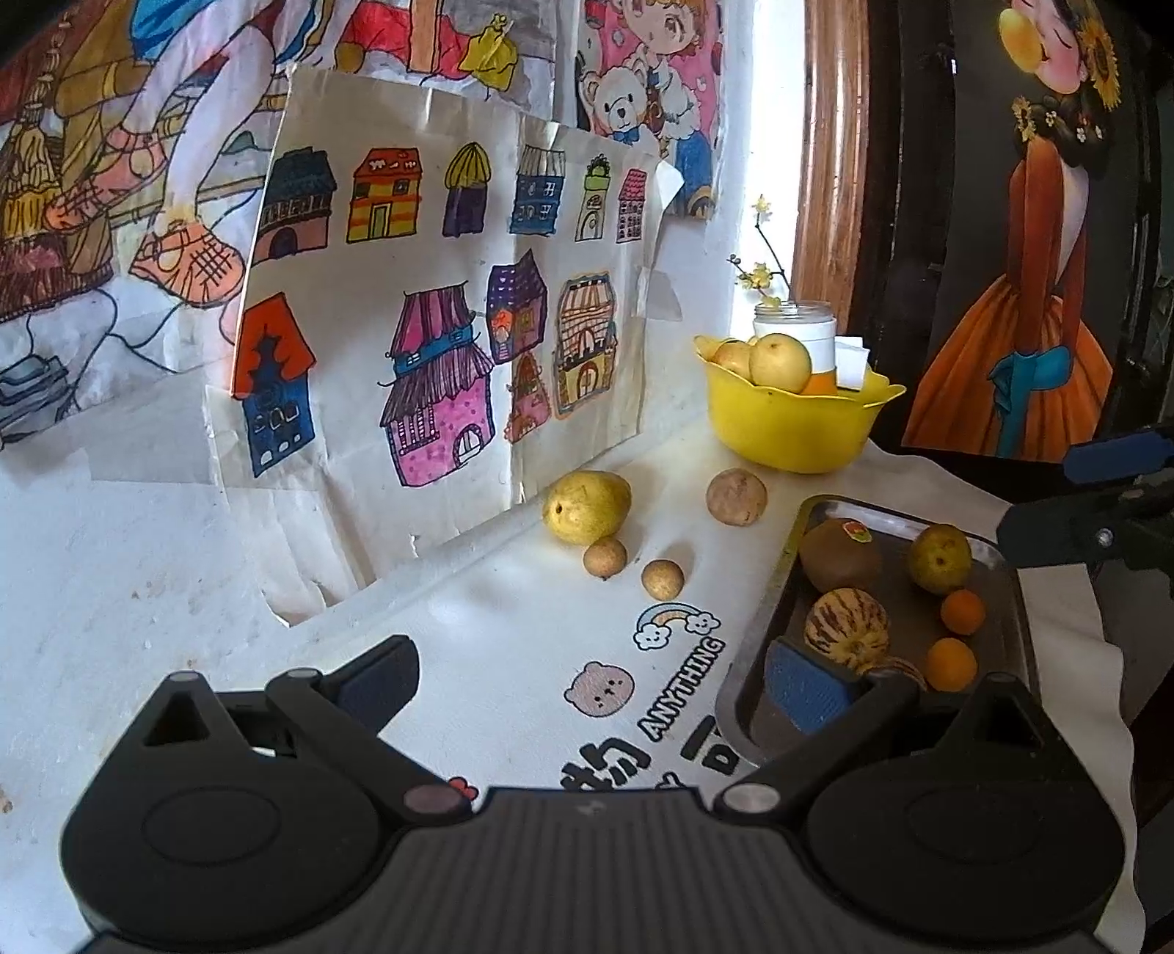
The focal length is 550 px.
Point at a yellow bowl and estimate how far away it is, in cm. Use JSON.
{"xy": [776, 428], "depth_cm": 46.9}
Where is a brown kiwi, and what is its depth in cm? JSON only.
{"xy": [837, 551], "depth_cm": 33.8}
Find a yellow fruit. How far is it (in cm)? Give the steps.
Position in the image: (588, 505)
Edges: (544, 500), (627, 514)
Size in pixels = √((627 - 544)² + (514 - 500)²) = 84 px
Actual size ≈ 5.9 cm
Depth = focal length · actual size / size in pixels = 550 · 5.9 / 84 = 38.6 cm
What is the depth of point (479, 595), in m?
0.34
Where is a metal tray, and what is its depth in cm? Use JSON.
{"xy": [752, 726], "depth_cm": 26.1}
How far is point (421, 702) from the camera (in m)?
0.26
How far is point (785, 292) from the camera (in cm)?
51.5
